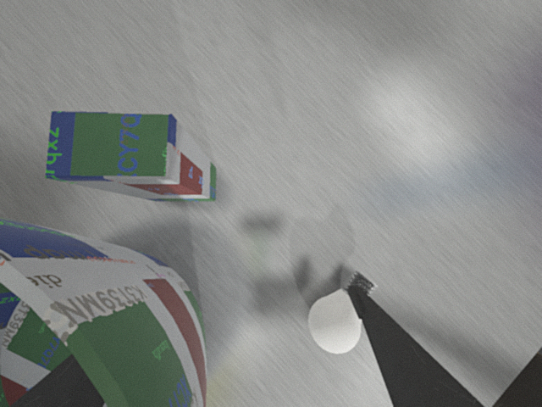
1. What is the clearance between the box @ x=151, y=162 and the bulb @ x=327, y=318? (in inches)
3.9 inches
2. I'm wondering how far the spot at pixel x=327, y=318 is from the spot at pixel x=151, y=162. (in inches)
4.9 inches
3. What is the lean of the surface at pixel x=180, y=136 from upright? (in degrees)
0°
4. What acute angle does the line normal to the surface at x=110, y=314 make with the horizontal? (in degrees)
9°
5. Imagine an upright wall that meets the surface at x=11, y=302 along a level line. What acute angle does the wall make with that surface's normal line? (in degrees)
75°
